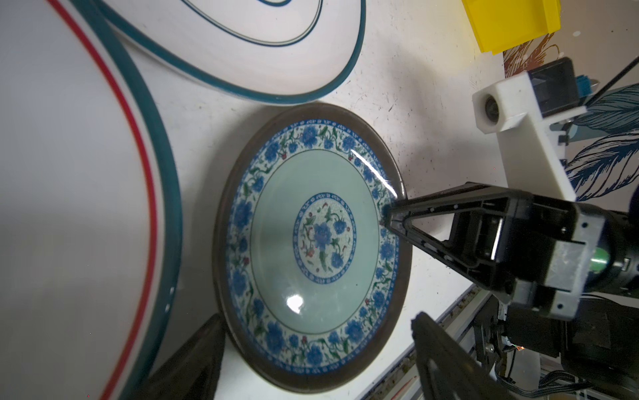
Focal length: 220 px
In the wrist view, how should the gripper be shifted to sit in line with the white dark-rimmed plate at pixel column 92, row 211? 0.079 m left, 0.048 m up
i need the depth for the white dark-rimmed plate at pixel column 92, row 211 0.078 m
What is the separation between the fingertips and the blue-patterned plate at pixel column 311, row 268? 0.041 m
